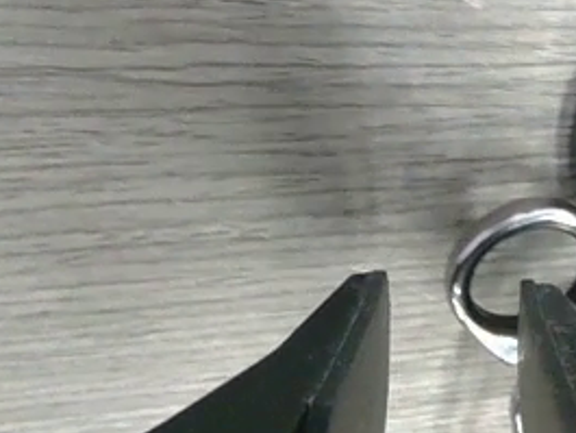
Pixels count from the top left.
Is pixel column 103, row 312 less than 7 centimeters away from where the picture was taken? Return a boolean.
false
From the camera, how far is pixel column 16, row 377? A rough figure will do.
16 centimeters from the camera.
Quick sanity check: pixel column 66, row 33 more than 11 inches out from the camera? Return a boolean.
false
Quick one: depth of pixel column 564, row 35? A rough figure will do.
Roughly 14 centimeters from the viewpoint.
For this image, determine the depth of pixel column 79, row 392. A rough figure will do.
Its depth is about 17 centimeters.
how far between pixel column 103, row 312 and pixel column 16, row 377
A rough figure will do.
About 2 centimeters apart.
